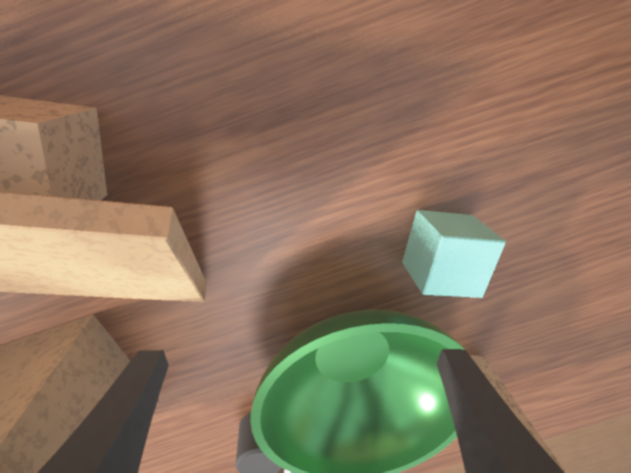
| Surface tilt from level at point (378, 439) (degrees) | 58 degrees |
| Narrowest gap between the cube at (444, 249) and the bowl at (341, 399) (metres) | 0.010m |
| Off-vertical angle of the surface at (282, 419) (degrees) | 33 degrees |
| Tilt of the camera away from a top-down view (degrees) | 27 degrees |
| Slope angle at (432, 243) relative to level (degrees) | 90 degrees |
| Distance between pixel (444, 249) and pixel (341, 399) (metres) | 0.103m |
